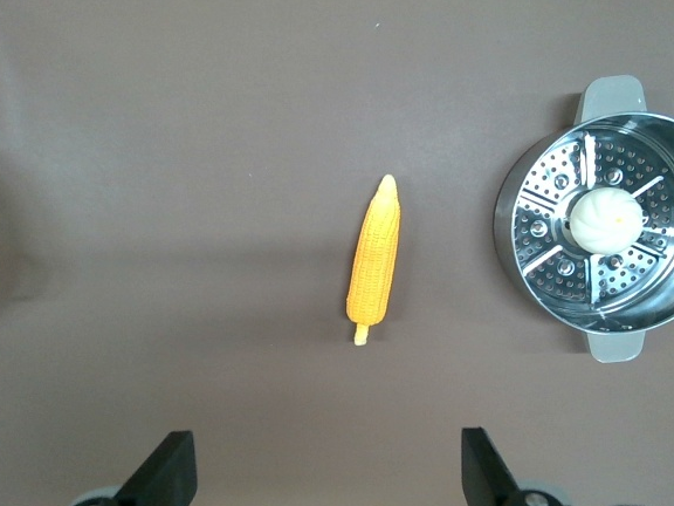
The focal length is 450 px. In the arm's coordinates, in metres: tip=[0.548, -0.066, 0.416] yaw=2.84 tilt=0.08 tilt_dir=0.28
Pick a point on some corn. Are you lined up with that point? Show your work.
Corn: at (371, 272)
Going straight down, the gripper lands at: (368, 272)
Error right in the image ≈ 0.004 m
Error up in the image ≈ 0.000 m
Image right, in the arm's axes = (cos(yaw), sin(yaw)) = (cos(2.84), sin(2.84)) = (-0.955, 0.297)
Image up, in the arm's axes = (-sin(yaw), cos(yaw)) = (-0.297, -0.955)
Move = error right × image right + error up × image up = 0.004 × (-0.955, 0.297) + 0.000 × (-0.297, -0.955) = (-0.004, 0.001) m
Target = tip + move = (0.548, -0.066) + (-0.004, 0.001) = (0.544, -0.065) m
Distance to move = √((-0.004)² + 0.001²) = 0.004 m
Lined up (within 0.02 m)? 0.004 < 0.02, so yes
